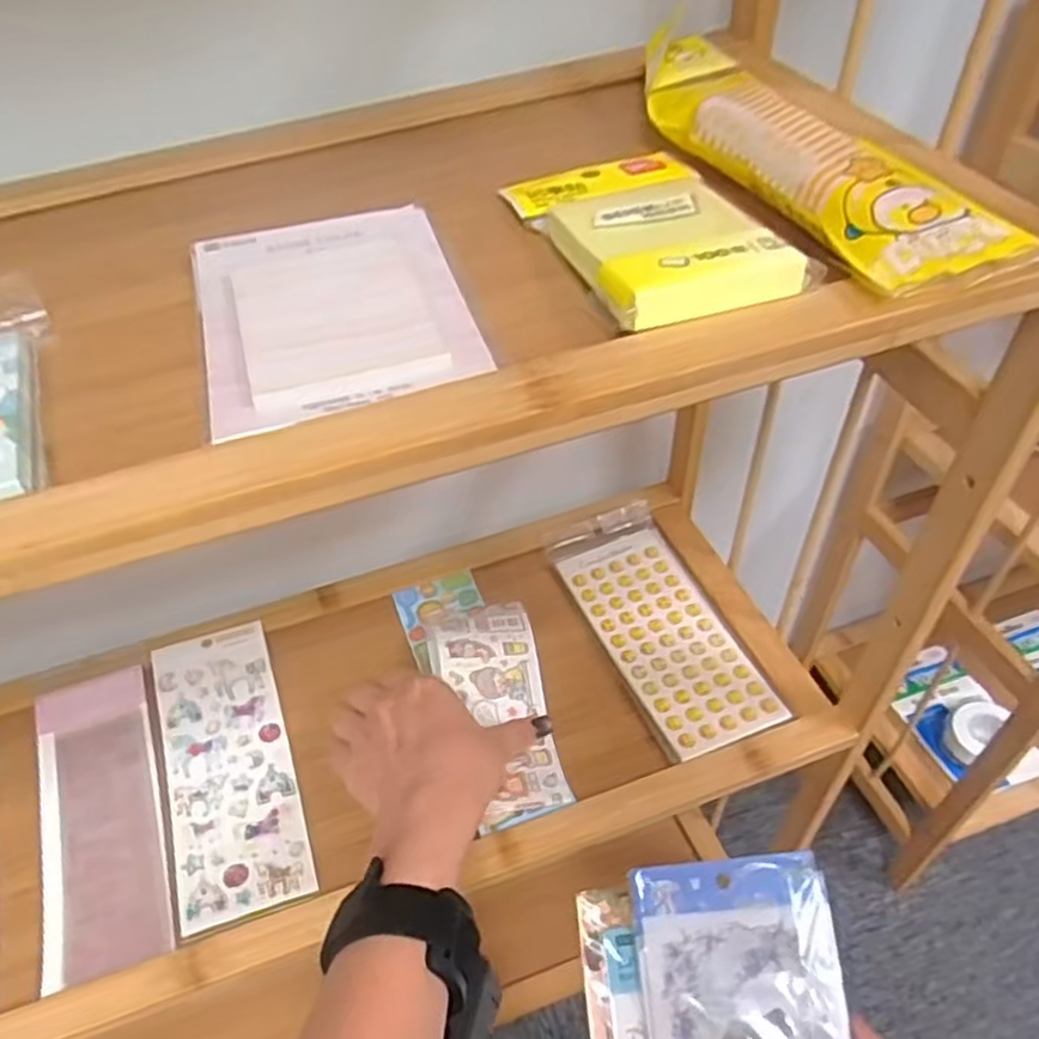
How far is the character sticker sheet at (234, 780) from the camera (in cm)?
46.8
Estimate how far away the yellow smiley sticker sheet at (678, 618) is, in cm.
51.1
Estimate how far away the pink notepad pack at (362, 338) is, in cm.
25.6
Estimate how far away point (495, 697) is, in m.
0.47
